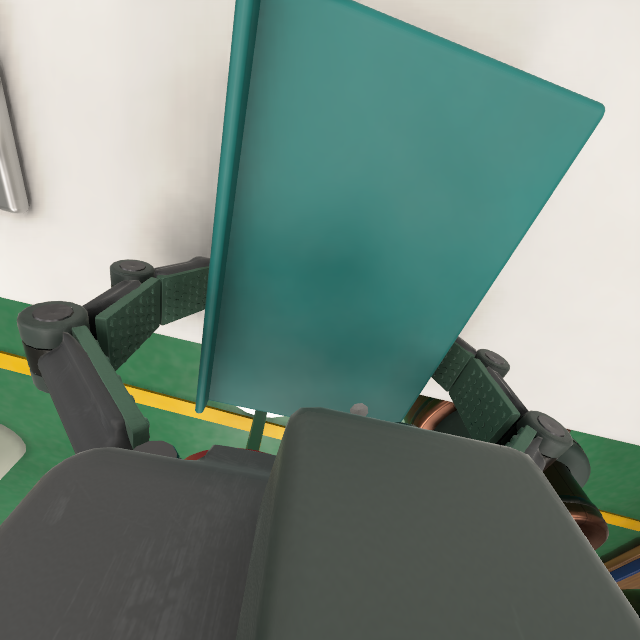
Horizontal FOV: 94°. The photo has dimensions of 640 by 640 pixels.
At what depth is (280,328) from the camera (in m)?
0.121

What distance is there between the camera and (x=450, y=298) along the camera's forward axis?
4.42 inches

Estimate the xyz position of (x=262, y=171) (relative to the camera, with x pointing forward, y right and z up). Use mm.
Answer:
(90, -17, 45)

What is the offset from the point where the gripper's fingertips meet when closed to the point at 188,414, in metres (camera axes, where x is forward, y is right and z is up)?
(1.207, -0.608, -0.447)

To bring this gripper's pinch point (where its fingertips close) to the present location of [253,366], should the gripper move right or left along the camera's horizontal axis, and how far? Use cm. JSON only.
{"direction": "left", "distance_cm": 3.0}

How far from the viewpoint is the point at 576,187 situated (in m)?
0.146

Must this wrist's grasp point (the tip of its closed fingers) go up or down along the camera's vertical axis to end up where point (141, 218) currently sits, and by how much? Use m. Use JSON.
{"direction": "up", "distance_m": 0.043}

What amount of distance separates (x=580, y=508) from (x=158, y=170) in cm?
73.9

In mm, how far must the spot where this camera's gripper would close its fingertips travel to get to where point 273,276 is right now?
66

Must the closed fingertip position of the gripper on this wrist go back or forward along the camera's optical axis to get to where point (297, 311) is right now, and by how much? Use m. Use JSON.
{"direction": "back", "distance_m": 0.056}

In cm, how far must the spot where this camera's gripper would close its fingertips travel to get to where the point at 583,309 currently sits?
16.0

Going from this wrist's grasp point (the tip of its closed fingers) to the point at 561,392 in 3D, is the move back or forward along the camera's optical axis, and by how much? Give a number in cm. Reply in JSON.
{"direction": "forward", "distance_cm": 4.7}

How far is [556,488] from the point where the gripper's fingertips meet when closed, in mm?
629

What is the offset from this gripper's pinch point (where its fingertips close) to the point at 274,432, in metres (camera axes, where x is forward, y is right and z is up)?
(1.265, -0.220, -0.552)

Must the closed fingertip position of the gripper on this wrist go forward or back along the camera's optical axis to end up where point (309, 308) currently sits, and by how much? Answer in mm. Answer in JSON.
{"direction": "back", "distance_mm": 56}

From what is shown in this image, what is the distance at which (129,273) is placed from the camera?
0.117 metres

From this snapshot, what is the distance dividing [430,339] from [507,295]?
89 mm

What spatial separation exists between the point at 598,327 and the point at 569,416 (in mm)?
85

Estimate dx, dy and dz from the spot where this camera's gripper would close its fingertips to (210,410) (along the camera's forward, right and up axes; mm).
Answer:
(1190, -500, -423)

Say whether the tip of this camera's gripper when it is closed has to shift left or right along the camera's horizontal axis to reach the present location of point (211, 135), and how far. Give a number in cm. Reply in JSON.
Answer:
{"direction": "left", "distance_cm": 5.0}
